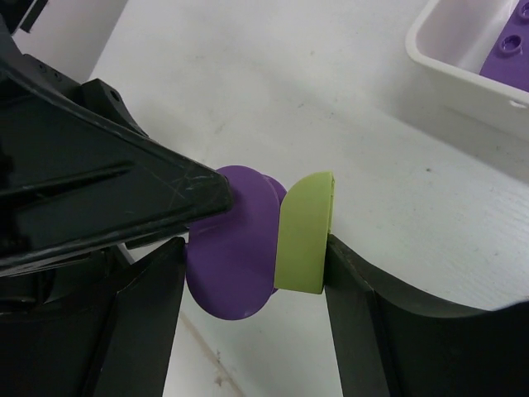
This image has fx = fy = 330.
<question>The yellow-green block at (306, 217) is fixed. To meet it, should the white tray at (450, 39) go farther from the camera or closer to the camera? Reply with one of those two words.</question>
<answer>closer</answer>
<question>Which way across the photo must the purple lego at (506, 65) be dragged so that it reaches the yellow-green block at (306, 217)? Answer right or left.</question>
<answer>left</answer>
<question>On the screen, to get to the yellow-green block at (306, 217), which vertical direction does the purple lego at (506, 65) need to take?</question>
<answer>down</answer>
<question>Does the white tray at (450, 39) need to be pushed right or left to be horizontally centred in the photo?</question>
<answer>left</answer>
<question>Do you think the yellow-green block at (306, 217) is narrow enough for the gripper fingers if they open to 40 mm? Return a boolean.</question>
<answer>True</answer>
<question>Where is the white tray at (450, 39) vertically in the frame compared to the yellow-green block at (306, 217), up or down?</question>
<answer>up</answer>
